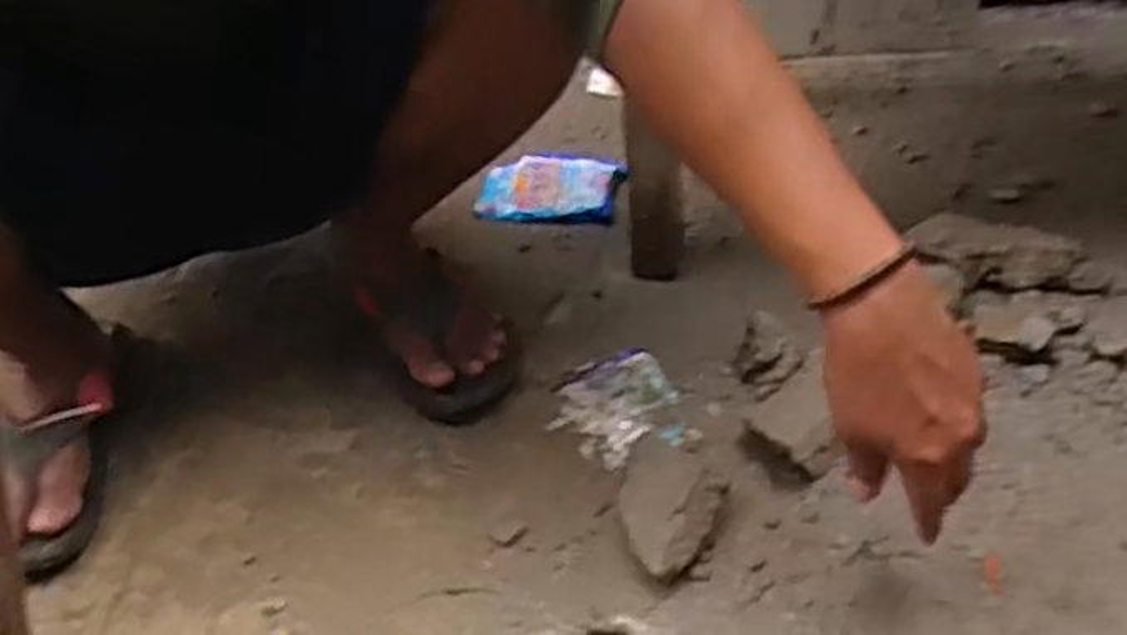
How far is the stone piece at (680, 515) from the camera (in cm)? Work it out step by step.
Opposite edges: (698, 455), (643, 567)
True span ≈ 8.7 cm
Span in the image = sqrt((698 - 643)^2 + (567 - 455)^2) = 125 px
Focal length ≈ 1100 px
Distance from the camera = focal length * true span / span in the image = 1100 * 8.7 / 125 = 76.6 cm
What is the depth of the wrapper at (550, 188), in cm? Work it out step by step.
Opposite edges: (479, 187), (618, 188)
True span ≈ 14.7 cm
Span in the image = sqrt((618 - 479)^2 + (188 - 187)^2) = 139 px
Distance from the camera = focal length * true span / span in the image = 1100 * 14.7 / 139 = 116.3 cm
